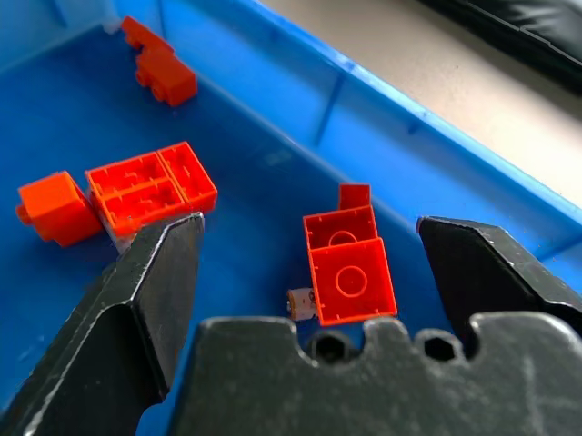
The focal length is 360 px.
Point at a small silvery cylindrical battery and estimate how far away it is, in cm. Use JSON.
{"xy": [302, 306], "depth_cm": 15.9}
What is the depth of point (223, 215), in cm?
19.6
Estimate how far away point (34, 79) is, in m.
0.22
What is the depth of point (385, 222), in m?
0.21
